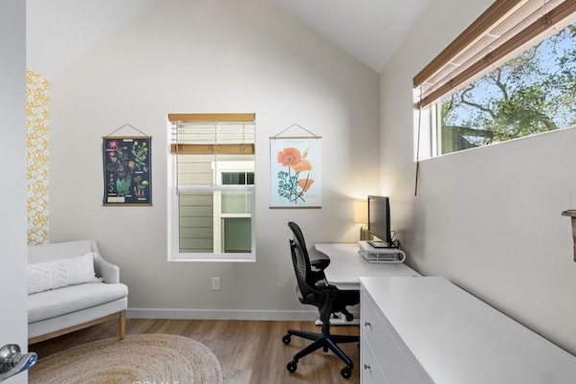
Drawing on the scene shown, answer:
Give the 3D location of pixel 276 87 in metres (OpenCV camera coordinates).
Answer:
(-0.11, -1.05, 3.03)

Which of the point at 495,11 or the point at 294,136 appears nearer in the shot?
the point at 495,11

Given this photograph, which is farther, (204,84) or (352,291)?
(204,84)

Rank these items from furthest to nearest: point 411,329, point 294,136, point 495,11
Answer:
1. point 294,136
2. point 495,11
3. point 411,329

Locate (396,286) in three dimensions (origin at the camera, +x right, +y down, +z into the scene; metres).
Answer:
(0.54, 0.47, 1.49)

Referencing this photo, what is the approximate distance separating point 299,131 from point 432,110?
4.38 feet

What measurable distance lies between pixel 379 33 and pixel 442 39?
826 mm

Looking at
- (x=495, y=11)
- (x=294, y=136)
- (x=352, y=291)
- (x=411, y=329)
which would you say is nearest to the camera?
(x=411, y=329)

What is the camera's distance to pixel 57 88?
10.1ft

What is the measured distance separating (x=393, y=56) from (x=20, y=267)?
2747 mm

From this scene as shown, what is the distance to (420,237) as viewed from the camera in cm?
205

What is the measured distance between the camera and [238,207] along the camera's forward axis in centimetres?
322

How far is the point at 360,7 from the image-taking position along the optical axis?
2.27 metres

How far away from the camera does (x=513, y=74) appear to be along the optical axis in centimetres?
124

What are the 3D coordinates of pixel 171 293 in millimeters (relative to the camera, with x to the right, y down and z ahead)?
(-1183, 1032, 3074)

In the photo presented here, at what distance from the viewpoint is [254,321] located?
299cm

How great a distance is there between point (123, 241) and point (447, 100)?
313cm

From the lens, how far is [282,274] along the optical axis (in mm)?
3043

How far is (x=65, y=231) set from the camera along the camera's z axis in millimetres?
3109

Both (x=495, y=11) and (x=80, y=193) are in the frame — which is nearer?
(x=495, y=11)

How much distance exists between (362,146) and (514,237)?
78.3 inches

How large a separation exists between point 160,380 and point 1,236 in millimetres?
1880

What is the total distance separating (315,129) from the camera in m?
3.04
